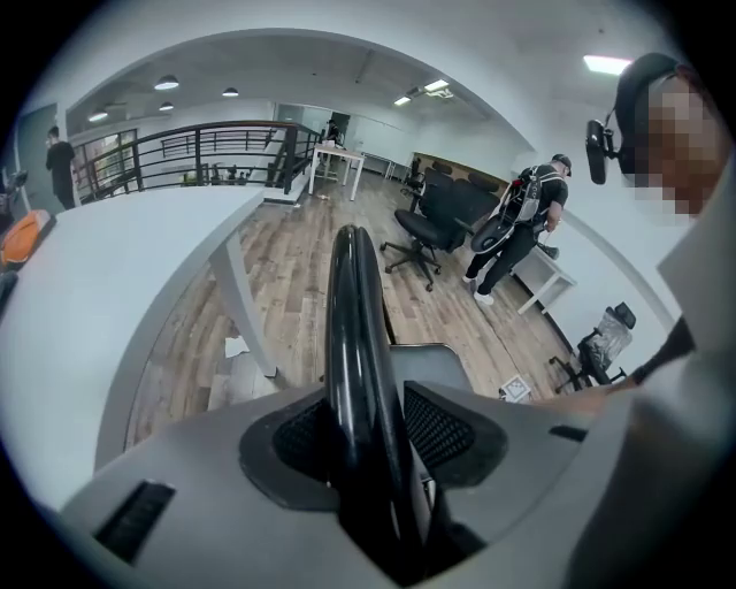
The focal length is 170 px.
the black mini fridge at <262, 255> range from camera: No black mini fridge in view.
the spot at pixel <501, 359> vs the spot at pixel <499, 306> farther: The spot at pixel <499, 306>.
standing person pixel: <520, 229>
direct distance the spot at pixel <316, 331>–the spot at pixel <513, 220>: 185 cm.
